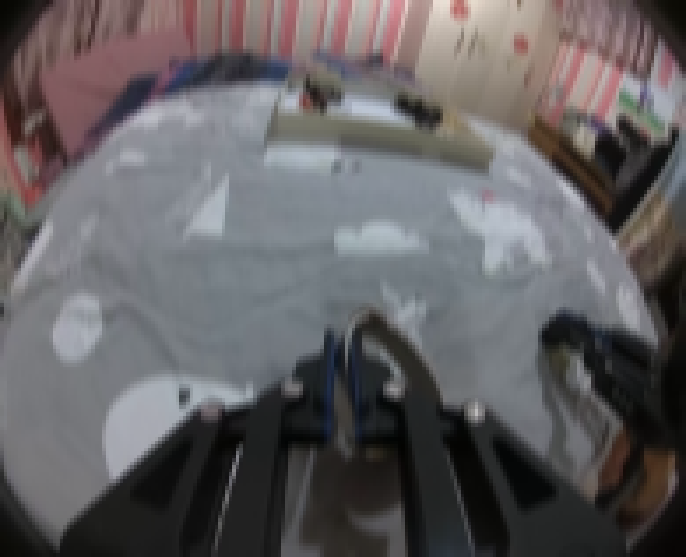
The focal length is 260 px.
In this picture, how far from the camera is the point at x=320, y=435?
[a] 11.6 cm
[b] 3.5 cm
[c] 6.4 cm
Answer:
[c] 6.4 cm
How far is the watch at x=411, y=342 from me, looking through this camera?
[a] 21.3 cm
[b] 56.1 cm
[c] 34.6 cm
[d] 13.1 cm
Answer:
[d] 13.1 cm
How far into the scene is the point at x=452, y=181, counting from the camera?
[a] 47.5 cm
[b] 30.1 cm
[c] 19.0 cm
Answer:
[b] 30.1 cm
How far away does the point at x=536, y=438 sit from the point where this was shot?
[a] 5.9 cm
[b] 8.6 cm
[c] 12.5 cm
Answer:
[c] 12.5 cm
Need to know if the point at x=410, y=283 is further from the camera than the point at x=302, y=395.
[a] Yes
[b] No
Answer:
[a] Yes
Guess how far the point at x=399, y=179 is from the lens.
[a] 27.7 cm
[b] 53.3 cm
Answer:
[a] 27.7 cm
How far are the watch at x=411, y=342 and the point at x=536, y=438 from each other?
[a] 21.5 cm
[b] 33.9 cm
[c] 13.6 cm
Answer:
[c] 13.6 cm
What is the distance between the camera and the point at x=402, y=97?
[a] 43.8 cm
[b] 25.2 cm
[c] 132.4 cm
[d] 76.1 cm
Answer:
[a] 43.8 cm
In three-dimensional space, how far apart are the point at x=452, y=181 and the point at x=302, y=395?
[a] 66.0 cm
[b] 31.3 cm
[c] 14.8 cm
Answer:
[b] 31.3 cm
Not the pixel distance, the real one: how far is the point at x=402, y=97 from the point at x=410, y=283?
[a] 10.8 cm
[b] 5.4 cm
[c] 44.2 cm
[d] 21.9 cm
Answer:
[c] 44.2 cm
